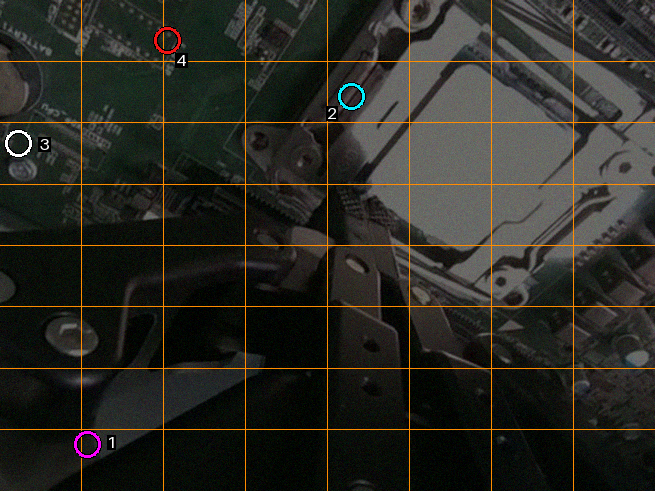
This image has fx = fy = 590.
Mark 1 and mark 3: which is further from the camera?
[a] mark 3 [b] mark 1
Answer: a
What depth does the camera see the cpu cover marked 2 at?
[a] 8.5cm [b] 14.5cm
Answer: b
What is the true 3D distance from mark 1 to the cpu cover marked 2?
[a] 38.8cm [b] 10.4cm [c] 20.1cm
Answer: b
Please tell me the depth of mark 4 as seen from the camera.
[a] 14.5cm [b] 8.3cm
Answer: a
